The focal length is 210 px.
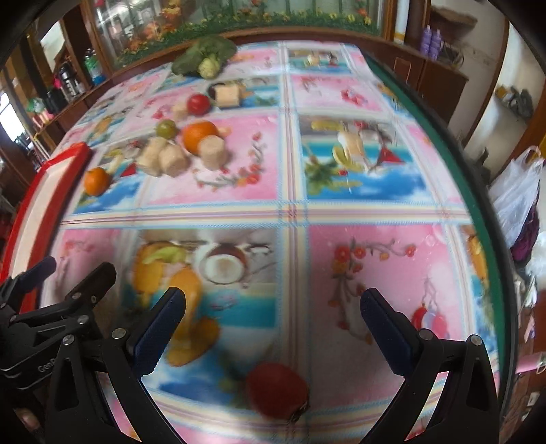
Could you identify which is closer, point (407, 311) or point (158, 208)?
point (407, 311)

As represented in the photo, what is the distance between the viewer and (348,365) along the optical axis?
100mm

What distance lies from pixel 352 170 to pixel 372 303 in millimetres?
122

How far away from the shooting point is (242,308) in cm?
12.4

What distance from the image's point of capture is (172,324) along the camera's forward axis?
0.087 m

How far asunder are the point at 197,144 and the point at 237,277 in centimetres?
12.4

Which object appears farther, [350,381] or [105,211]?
[105,211]

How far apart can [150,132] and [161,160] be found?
117mm

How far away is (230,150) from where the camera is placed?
0.642 ft

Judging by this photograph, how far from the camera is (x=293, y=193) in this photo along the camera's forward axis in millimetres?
164

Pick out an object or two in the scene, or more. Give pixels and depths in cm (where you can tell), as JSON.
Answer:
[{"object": "plastic bag", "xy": [518, 198]}, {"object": "tomato", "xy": [276, 389], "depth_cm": 8.1}]

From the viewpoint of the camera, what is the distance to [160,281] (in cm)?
13.5

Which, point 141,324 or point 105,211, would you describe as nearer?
point 141,324

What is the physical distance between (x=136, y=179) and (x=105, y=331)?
0.156 meters

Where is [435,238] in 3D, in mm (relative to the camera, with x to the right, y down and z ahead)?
(136, 9, 134)

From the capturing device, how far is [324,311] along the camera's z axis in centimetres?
11.9

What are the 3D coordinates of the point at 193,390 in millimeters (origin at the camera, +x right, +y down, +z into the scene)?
(-49, 102, 96)

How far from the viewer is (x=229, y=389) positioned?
3.83 inches
